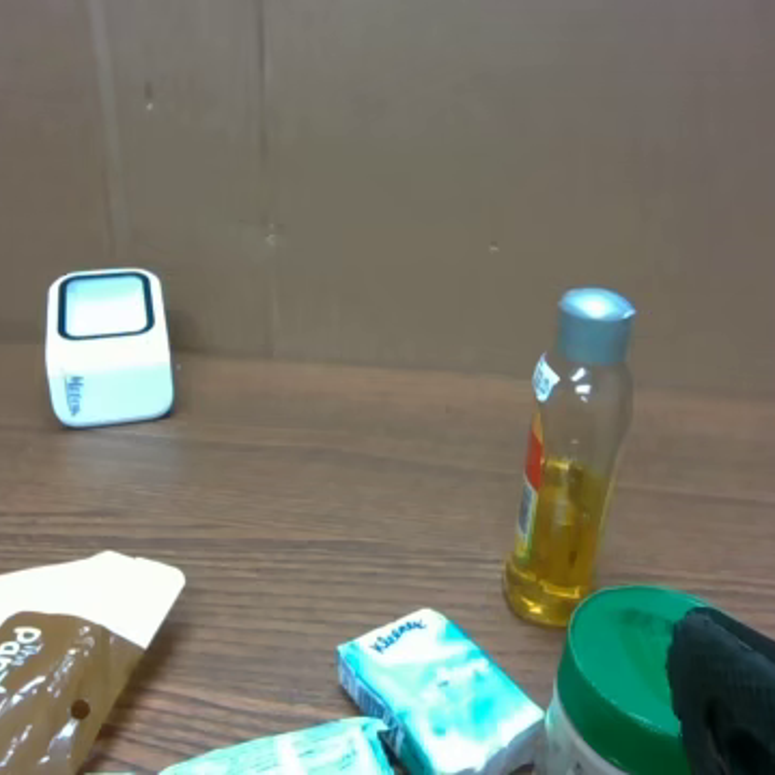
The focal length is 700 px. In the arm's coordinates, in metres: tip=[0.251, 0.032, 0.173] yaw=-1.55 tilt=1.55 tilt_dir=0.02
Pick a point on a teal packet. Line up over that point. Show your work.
Teal packet: pixel (420, 679)
Spot straight below the gripper: below the image
Gap right in the image ≈ 0.036 m
Gap up in the image ≈ 0.131 m
Image right, in the arm's axes = (cos(yaw), sin(yaw)) = (cos(-1.55), sin(-1.55)) = (0.021, -1.000)
Image up, in the arm's axes = (-sin(yaw), cos(yaw)) = (1.000, 0.021)
Move = gap right × image right + gap up × image up = 0.036 × (0.021, -1.000) + 0.131 × (1.000, 0.021) = (0.132, -0.033) m
New position = tip + move = (0.251, 0.032) + (0.132, -0.033) = (0.383, -0.001) m
Length of the move = √(0.132² + (-0.033)²) = 0.136 m
Lined up before the move (within 0.02 m)? 0.136 ≥ 0.02, so no
